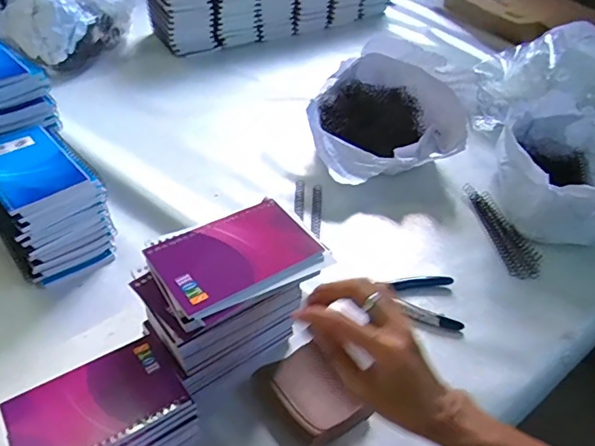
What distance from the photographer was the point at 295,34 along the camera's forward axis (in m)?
1.13

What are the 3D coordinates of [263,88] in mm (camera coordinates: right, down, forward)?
(-67, -266, 972)

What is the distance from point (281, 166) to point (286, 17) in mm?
485

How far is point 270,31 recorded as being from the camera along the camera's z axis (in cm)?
108.8

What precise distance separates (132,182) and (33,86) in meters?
0.17

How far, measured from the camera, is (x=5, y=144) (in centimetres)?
54.7

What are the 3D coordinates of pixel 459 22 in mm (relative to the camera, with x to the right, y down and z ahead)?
(436, -540, 1322)

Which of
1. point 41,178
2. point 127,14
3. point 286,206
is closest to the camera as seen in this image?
point 41,178

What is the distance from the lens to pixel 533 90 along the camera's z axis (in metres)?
0.85

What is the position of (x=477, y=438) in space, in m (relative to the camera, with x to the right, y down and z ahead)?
(0.132, 0.157, 0.358)

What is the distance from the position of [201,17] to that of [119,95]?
0.780ft

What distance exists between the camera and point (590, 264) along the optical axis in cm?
63.7

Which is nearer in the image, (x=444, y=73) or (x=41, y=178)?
(x=41, y=178)

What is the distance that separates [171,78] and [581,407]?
4.967ft

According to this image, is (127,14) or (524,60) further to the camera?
(127,14)

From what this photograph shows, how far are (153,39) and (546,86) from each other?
79.3cm

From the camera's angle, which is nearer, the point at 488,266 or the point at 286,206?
the point at 488,266

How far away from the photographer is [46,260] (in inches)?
20.96

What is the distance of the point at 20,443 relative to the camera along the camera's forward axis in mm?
375

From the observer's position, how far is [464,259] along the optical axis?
0.63 m

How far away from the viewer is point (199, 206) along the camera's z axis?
0.66m

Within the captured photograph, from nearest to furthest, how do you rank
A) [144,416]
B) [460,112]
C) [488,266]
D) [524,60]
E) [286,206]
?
1. [144,416]
2. [488,266]
3. [286,206]
4. [460,112]
5. [524,60]

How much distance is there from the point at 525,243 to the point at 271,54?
0.71 m
